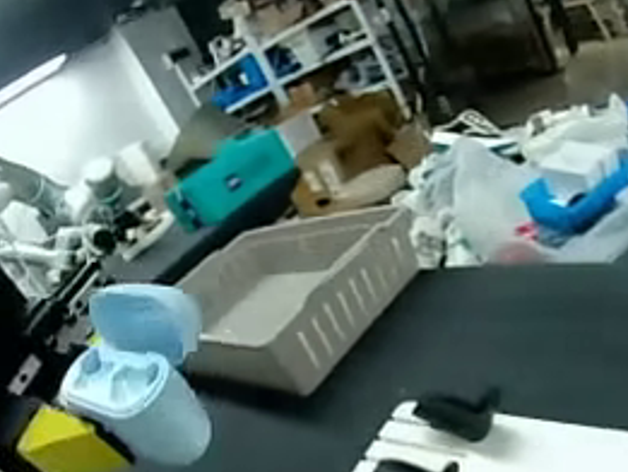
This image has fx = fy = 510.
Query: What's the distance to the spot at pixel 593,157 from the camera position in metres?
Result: 0.7
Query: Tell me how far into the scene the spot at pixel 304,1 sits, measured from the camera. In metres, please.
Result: 3.6
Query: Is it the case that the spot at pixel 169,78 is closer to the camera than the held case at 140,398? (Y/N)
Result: N
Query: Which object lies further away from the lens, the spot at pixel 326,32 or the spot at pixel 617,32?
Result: spot at pixel 617,32
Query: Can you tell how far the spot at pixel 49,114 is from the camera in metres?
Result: 4.2
